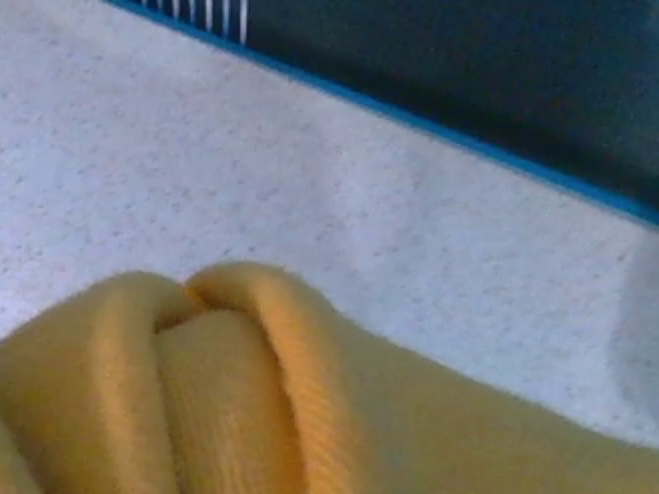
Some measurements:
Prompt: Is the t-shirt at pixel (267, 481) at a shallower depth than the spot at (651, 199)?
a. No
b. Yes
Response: b.

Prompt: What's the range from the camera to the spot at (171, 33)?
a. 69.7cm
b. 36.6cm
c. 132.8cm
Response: a.

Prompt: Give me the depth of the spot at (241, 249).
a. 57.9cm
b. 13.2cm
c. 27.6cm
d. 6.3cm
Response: a.

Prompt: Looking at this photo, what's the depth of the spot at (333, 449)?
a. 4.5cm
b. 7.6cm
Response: b.

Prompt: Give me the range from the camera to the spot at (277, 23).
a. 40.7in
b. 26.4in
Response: b.

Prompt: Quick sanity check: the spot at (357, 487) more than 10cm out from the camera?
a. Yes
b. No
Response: b.

